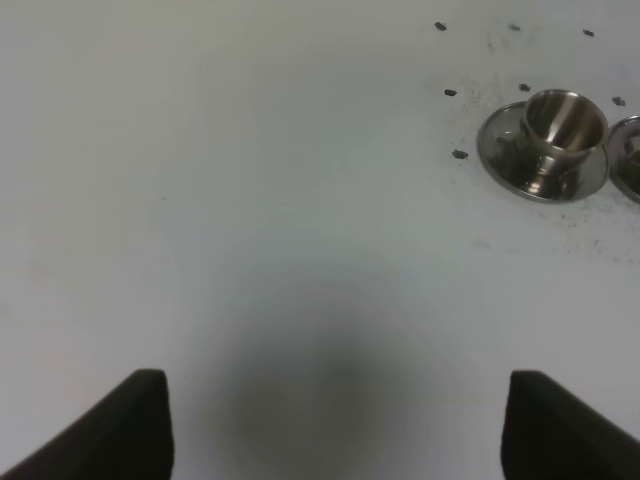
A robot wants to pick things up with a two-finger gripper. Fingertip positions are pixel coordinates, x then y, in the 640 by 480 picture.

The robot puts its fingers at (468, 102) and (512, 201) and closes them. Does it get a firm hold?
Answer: No

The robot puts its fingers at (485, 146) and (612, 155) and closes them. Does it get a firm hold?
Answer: Yes

